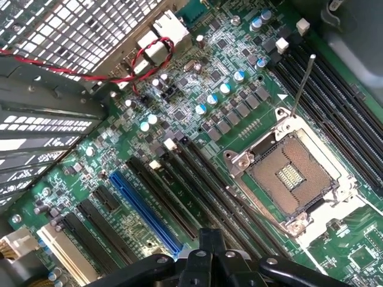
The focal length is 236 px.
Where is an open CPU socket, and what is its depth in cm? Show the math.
Pixel: (292, 174)
Opposite edges: (270, 199), (328, 148)
Span in pixels = sqrt((328 - 270)**2 + (199 - 148)**2) = 77 px
True span ~ 6.4 cm
Depth = focal length * true span / span in pixels = 236 * 6.4 / 77 = 19.6 cm
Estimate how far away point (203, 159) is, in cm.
20.0
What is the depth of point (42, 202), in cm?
22.2
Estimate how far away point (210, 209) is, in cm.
20.5
